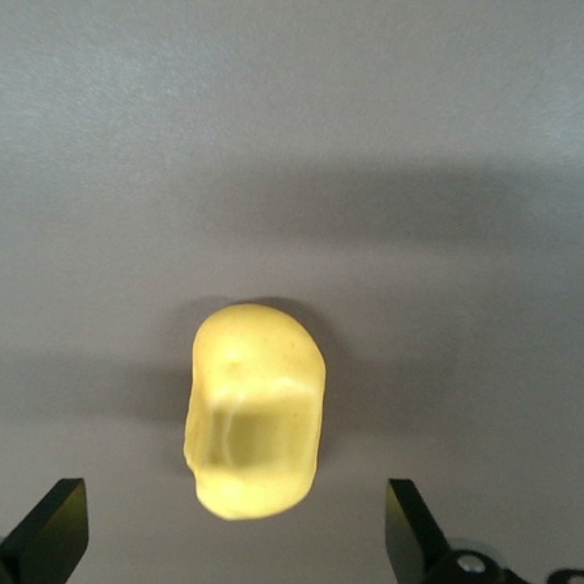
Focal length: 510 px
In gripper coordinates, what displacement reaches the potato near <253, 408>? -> right by 0.005m; up by 0.031m; forward by 0.012m
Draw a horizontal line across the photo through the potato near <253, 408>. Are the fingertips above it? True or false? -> false
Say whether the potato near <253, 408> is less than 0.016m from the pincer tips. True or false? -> false
